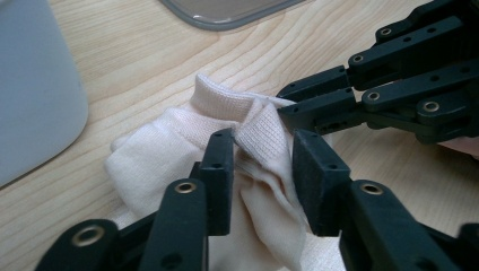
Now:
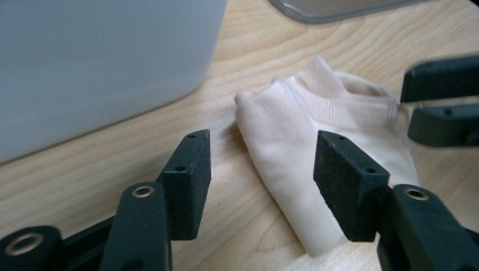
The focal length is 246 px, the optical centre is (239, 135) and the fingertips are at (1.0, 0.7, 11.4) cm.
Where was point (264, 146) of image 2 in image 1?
[145, 201]
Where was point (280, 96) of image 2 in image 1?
[150, 139]
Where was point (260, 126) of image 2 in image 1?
[133, 180]
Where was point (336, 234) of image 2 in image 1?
out of view
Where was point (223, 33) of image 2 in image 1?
[116, 62]
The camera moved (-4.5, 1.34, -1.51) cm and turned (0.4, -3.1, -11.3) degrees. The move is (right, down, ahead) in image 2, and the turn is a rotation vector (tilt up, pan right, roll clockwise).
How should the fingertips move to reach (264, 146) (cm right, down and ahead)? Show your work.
Match in image 1: (145, 201)
Lens distortion: small
Corrected for the turn = (145, 201) rotated by (-0.4, 3.1, 11.3) degrees = (149, 183)
Parallax in x = 149 − 264 = -115 px
Pixels from centre = 149 − 239 = -90 px
Depth = (focal length × move right − pixels from centre × move ahead) ÷ parallax = (246 × (-4.5) − (-90) × (-1.51)) ÷ (-115) = (-1107 − 135.9) ÷ (-115) = -1242.9 ÷ (-115) = 10.8 cm
Right of the camera = (x − centre x) × depth ÷ focal length = (264 − 239) × 10.8 ÷ 246 = 1.1 cm
Down from the camera = (y − centre y) × depth ÷ focal length = (146 − 135) × 10.8 ÷ 246 = 0.5 cm
Offset = (right, down, depth) − fingertips = (1.1, 0.5, 10.8) − (1.0, 0.7, 11.4) = (0.1, -0.2, -0.6) cm
Between the fingers? yes
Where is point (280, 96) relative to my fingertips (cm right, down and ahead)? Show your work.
Match in image 1: (150, 139)
Lens distortion: small
Corrected for the turn = (150, 139) rotated by (-0.4, 3.1, 11.3) degrees = (165, 125)
Parallax in x = 165 − 280 = -115 px
Pixels from centre = 165 − 239 = -74 px
Depth = (focal length × move right − pixels from centre × move ahead) ÷ parallax = (246 × (-4.5) − (-74) × (-1.51)) ÷ (-115) = (-1107 − 111.74) ÷ (-115) = -1218.74 ÷ (-115) = 10.6 cm
Right of the camera = (x − centre x) × depth ÷ focal length = (280 − 239) × 10.6 ÷ 246 = 1.8 cm
Down from the camera = (y − centre y) × depth ÷ focal length = (96 − 135) × 10.6 ÷ 246 = -1.7 cm
Offset = (right, down, depth) − fingertips = (1.8, -1.7, 10.6) − (1.0, 0.7, 11.4) = (0.8, -2.4, -0.8) cm
Between the fingers? no
